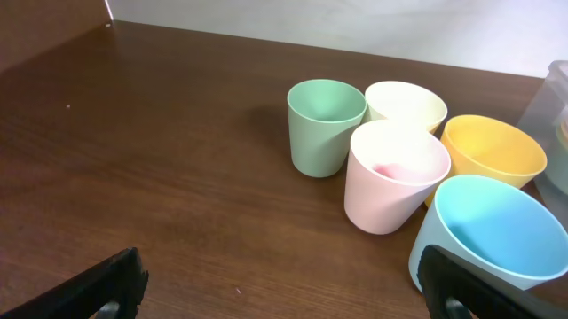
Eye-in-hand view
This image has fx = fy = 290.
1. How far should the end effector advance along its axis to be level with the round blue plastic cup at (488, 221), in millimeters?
The approach-axis offset between the TCP and the round blue plastic cup at (488, 221) is 106 millimeters.
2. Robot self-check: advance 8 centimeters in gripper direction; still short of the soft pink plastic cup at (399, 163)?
yes
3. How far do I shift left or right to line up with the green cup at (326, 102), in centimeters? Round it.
The left/right displacement of the green cup at (326, 102) relative to the tool tip is 4 centimeters right.
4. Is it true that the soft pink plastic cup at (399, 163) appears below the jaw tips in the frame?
No.
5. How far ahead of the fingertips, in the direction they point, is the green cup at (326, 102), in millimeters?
Along the gripper's pointing direction, the green cup at (326, 102) lies ahead of the fingertips by 236 millimeters.
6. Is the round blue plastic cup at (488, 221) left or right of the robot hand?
In this image, the round blue plastic cup at (488, 221) sits on the gripper's right.
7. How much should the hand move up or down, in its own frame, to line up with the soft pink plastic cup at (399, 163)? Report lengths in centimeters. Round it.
The up/down offset of the soft pink plastic cup at (399, 163) from the tool axis, in the gripper frame, is 5 centimeters down.
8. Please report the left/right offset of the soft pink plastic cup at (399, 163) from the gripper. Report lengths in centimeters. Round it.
With respect to the gripper tips, the lateral displacement of the soft pink plastic cup at (399, 163) is 11 centimeters right.
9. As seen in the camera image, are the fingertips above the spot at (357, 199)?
No.
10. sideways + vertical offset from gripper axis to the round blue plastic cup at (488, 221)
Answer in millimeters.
To line the gripper up with the round blue plastic cup at (488, 221) in its own frame, it should move 157 millimeters right and 67 millimeters down.
